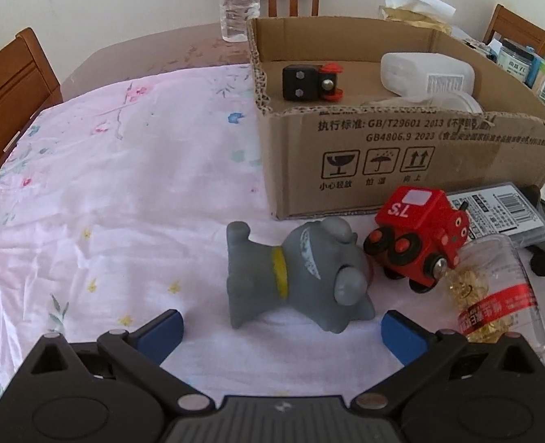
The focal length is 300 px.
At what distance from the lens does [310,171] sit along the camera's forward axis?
0.522ft

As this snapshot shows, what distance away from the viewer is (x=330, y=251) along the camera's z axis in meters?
0.126

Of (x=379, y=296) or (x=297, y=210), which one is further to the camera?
(x=297, y=210)

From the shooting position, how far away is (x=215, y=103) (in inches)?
11.17

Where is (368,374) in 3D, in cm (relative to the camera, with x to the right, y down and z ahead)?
(4.6, 7.4, 12.8)

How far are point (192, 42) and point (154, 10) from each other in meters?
0.825

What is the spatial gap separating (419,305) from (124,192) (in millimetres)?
211

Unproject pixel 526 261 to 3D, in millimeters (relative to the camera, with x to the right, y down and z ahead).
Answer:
(185, 25, 162)

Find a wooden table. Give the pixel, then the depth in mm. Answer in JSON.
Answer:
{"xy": [156, 55], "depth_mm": 420}

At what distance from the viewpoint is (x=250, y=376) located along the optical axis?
131mm

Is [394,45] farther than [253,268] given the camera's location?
Yes

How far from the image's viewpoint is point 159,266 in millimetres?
168

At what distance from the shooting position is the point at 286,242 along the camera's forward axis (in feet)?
0.466

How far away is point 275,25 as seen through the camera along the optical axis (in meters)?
0.298

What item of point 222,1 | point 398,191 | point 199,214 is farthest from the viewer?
point 222,1

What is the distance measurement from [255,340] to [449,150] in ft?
0.504

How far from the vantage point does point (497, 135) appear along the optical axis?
0.147 m

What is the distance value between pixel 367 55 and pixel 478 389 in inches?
15.25
